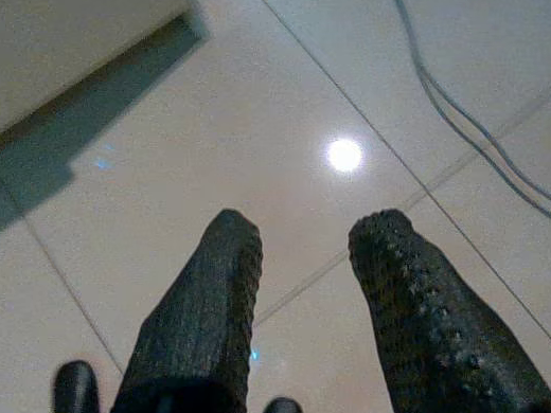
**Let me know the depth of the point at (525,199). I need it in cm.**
It's about 68.2 centimetres away.

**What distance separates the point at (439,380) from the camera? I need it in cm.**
Looks like 6.3 centimetres.

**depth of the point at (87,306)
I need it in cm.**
The point at (87,306) sits about 66.8 centimetres away.

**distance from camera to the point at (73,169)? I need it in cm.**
The point at (73,169) sits about 72.4 centimetres away.

